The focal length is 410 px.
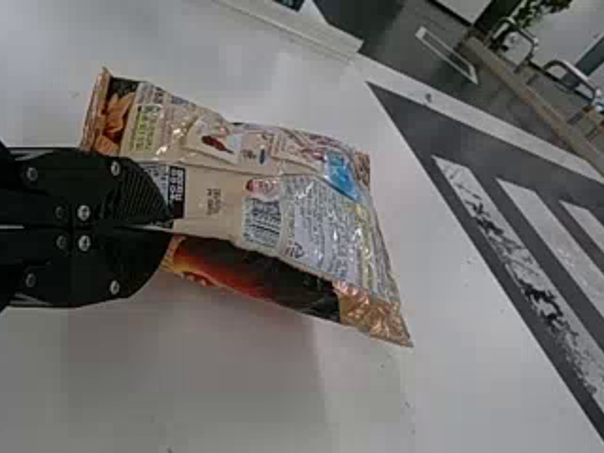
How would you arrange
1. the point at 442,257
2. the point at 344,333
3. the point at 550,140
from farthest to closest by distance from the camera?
1. the point at 550,140
2. the point at 442,257
3. the point at 344,333

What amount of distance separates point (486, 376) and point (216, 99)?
368 millimetres

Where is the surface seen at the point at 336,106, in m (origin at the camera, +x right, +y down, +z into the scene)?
(0.048, -0.169, 0.576)

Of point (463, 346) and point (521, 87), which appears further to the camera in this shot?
point (521, 87)

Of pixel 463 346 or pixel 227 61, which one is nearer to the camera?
pixel 463 346

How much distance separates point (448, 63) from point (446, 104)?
1912 millimetres

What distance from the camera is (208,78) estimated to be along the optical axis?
451mm

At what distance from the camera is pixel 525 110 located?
6087mm

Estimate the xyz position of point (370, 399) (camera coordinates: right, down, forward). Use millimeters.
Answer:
(45, 114, 272)

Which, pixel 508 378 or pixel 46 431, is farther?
pixel 508 378

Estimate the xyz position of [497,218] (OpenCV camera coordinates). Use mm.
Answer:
(1268, -56, 2686)

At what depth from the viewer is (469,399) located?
0.318m

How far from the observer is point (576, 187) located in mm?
4366

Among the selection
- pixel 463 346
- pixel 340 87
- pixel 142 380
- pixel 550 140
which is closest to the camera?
pixel 142 380

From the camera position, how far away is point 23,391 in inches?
7.09

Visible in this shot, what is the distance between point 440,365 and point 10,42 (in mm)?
447

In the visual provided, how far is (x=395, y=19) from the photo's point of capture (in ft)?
18.944

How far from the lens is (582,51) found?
11367 millimetres

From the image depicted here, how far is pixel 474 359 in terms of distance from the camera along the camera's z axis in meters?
0.353

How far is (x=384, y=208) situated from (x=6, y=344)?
0.357m

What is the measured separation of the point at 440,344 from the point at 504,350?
86mm

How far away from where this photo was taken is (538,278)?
2.383 m

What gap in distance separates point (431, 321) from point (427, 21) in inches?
316.16
